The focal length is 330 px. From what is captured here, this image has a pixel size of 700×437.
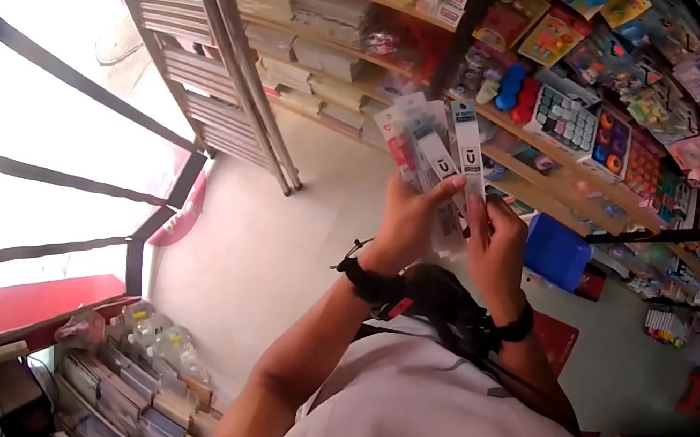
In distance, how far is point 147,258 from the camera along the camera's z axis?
1.505 m

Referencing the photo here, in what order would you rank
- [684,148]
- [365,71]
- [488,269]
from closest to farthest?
1. [488,269]
2. [684,148]
3. [365,71]

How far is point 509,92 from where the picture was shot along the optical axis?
28.89 inches

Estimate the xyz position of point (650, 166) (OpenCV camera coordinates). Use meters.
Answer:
(0.886, -0.180, 0.680)

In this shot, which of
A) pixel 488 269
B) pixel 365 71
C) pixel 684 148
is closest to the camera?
pixel 488 269

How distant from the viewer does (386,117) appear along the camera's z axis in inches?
14.32

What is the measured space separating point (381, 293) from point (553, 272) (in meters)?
1.247

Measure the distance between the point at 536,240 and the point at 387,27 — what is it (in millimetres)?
1048

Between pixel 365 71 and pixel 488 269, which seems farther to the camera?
pixel 365 71

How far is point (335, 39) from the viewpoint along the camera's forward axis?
0.824m

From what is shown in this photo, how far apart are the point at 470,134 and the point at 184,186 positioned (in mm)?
1479

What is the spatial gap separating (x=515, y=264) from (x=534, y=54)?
0.522 metres

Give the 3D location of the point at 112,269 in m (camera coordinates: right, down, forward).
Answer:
(-1.227, 0.221, 1.343)

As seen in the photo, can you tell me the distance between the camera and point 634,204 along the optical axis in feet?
2.523

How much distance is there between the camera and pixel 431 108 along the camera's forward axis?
360mm

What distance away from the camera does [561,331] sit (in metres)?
1.556

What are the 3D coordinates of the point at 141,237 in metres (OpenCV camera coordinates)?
(-1.067, 0.072, 1.429)

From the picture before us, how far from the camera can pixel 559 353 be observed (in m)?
1.465

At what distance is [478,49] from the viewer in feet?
2.471

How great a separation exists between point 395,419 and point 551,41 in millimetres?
709

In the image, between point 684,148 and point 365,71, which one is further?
point 365,71

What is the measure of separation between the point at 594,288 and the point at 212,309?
2041 mm
